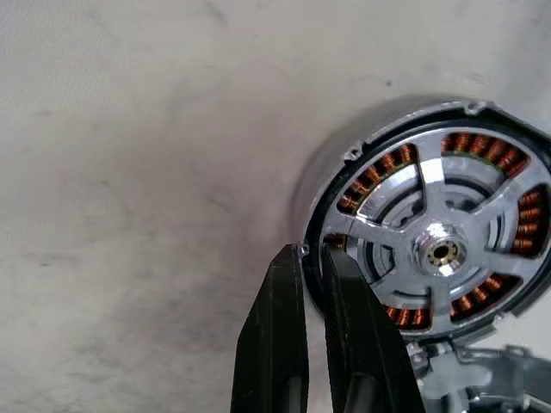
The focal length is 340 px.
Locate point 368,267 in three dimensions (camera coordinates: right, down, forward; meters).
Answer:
(0.032, 0.020, 0.111)

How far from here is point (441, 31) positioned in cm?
10.9

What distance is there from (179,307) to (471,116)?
11.0cm

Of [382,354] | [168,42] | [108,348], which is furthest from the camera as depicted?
[108,348]

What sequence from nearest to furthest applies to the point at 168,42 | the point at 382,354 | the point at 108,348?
1. the point at 382,354
2. the point at 168,42
3. the point at 108,348

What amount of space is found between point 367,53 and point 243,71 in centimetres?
4.0

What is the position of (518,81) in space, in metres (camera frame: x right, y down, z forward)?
(0.091, -0.046, 0.123)

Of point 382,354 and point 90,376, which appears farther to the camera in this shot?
point 90,376

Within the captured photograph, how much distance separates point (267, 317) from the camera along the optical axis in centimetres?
7.0

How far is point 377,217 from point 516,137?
4.6cm

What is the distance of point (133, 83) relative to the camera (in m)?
0.088

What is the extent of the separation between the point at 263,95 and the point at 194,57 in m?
0.022

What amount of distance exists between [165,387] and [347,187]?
100 millimetres

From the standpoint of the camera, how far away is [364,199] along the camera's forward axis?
10.0cm

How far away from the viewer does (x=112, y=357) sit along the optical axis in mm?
115

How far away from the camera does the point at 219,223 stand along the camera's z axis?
0.109 meters

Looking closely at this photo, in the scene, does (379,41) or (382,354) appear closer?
(382,354)

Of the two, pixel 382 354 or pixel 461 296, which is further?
pixel 461 296

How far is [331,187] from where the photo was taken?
0.097 metres

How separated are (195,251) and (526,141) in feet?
0.347

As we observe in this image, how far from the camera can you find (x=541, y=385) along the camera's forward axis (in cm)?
11.3

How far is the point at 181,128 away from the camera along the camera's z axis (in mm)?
95

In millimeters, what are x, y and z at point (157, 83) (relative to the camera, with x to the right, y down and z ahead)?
(-30, -33, 90)
